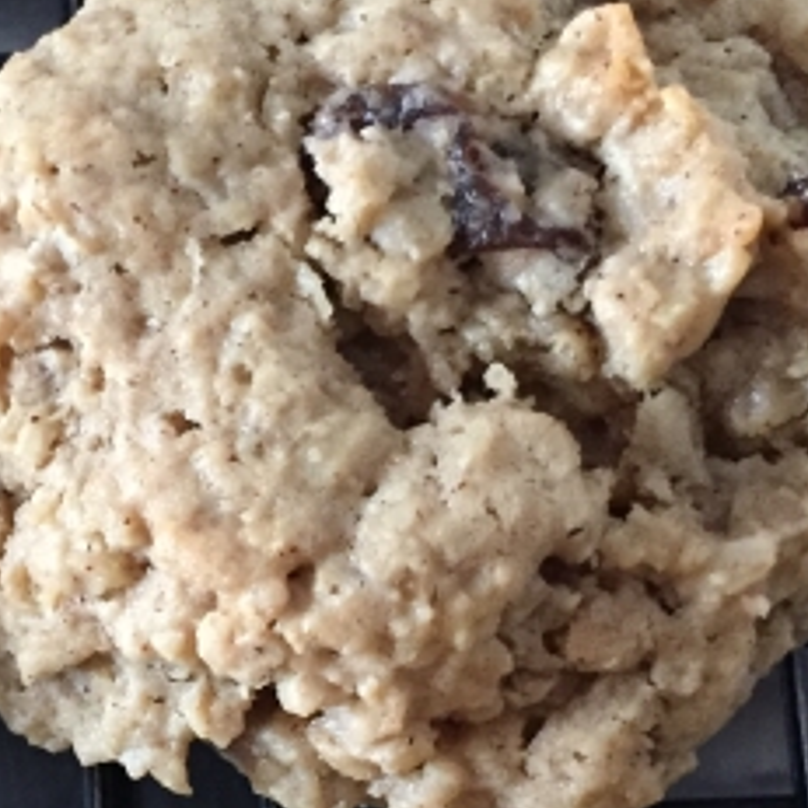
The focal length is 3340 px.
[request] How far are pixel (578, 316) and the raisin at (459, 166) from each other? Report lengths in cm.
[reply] 1.1 cm
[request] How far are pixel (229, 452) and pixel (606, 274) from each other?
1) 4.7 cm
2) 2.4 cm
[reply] 2
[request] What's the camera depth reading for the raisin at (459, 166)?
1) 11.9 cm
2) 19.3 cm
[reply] 2
